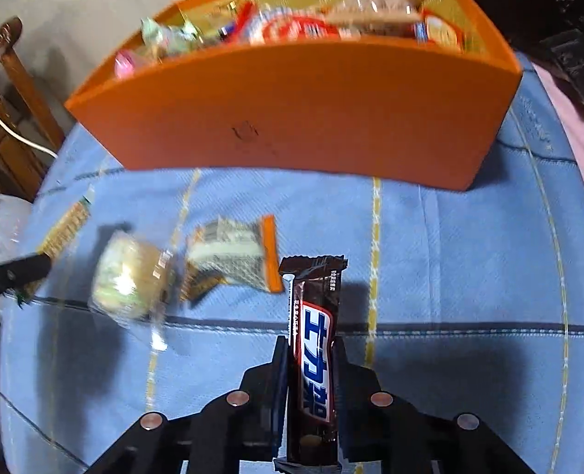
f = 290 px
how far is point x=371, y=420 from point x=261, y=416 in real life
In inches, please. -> 1.3 inches
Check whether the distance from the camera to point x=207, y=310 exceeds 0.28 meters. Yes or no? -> no
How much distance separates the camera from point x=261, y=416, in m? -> 0.071 meters
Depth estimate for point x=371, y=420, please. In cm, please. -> 6.6 centimeters
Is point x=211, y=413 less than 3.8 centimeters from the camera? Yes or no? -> no
